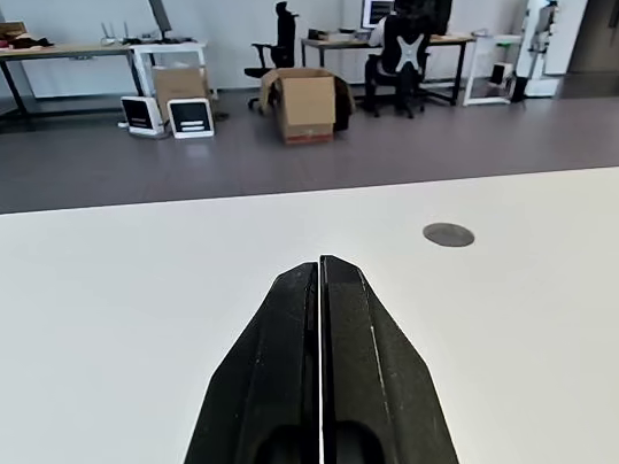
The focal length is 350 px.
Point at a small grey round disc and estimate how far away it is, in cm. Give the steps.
Position in the image: (447, 236)
Endpoints: (423, 235), (473, 235)
Span in the image = 473 - 423 = 50 px
True span: about 5.5 cm
Distance = focal length * true span / span in the image = 350 * 5.5 / 50 = 38.5 cm
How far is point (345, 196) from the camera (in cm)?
47.7
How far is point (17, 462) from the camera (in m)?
0.20
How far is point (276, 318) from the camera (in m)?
0.07
